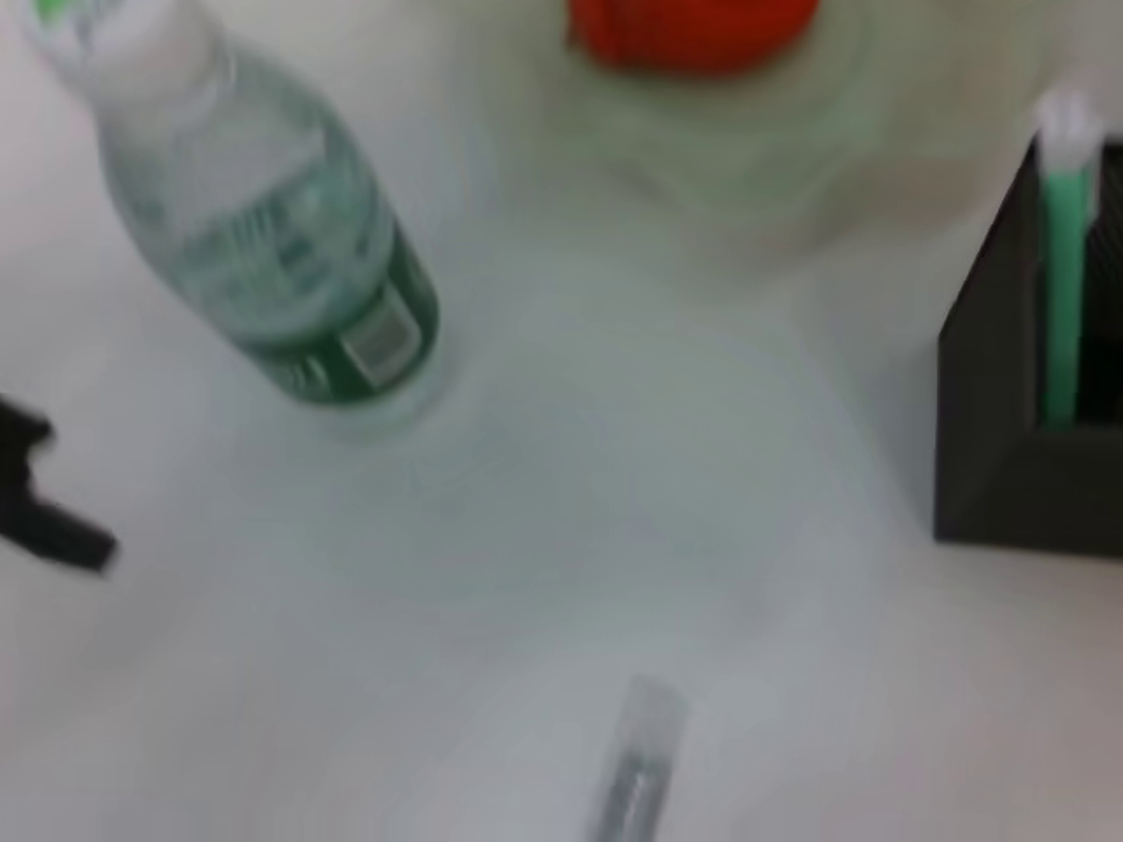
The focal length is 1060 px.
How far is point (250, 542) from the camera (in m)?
0.336
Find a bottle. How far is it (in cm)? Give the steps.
Location: (265, 230)
Opposite edges: (131, 238), (336, 115)
Size in the image = sqrt((336 - 131)**2 + (238 - 115)**2) = 239 px
True size ~ 5.5 cm
Depth = focal length * true size / size in the image = 1060 * 5.5 / 239 = 24.4 cm
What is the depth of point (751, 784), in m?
0.295
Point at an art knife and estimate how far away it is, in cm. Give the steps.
Location: (632, 792)
Opposite edges: (612, 757), (671, 774)
Size in the image = sqrt((671 - 612)**2 + (774 - 757)**2) = 61 px
True size ~ 1.7 cm
Depth = focal length * true size / size in the image = 1060 * 1.7 / 61 = 29.5 cm
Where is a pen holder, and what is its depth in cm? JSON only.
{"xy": [1036, 441], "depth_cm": 22.6}
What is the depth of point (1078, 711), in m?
0.294
